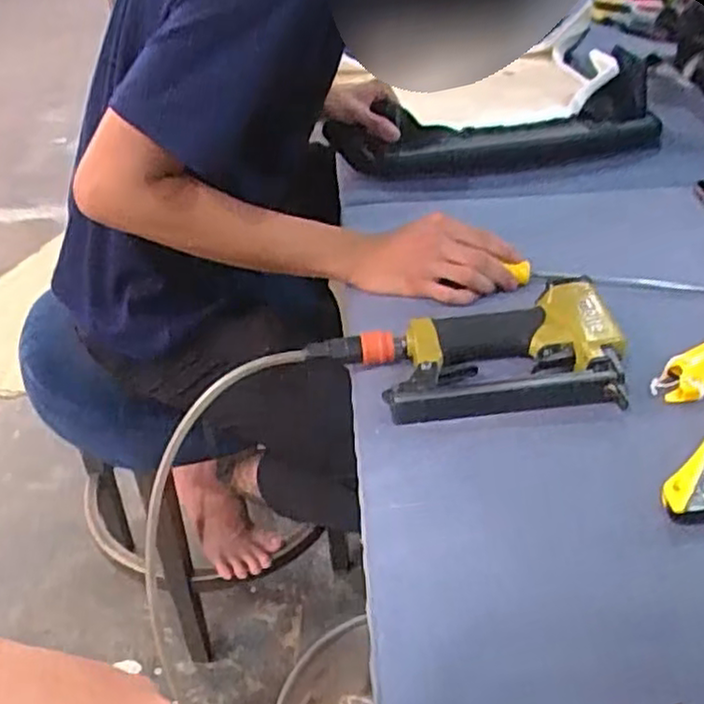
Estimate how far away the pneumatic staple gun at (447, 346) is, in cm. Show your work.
Edge pixels: (309, 352), (620, 329)
Actual size ≈ 25.5 cm
Apparent size = √((620 − 309)² + (352 − 329)²) = 312 px
Focal length ≈ 730 px
Depth = focal length × actual size ÷ apparent size = 730 × 25.5 ÷ 312 = 59.7 cm
